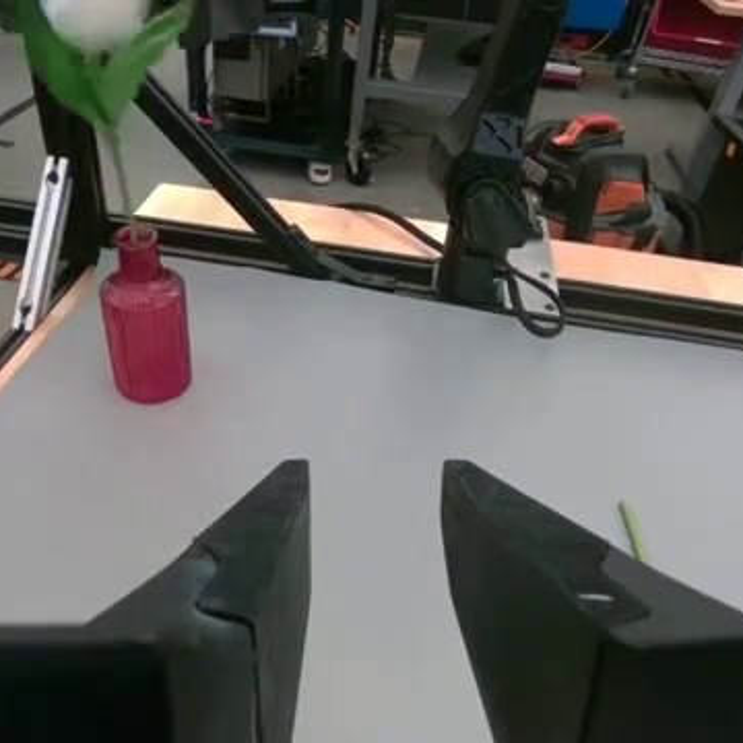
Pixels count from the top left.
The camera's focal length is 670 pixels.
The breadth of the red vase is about 5.5 centimeters.
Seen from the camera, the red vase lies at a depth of 45.1 centimeters.
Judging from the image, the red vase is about 12.6 centimeters long.
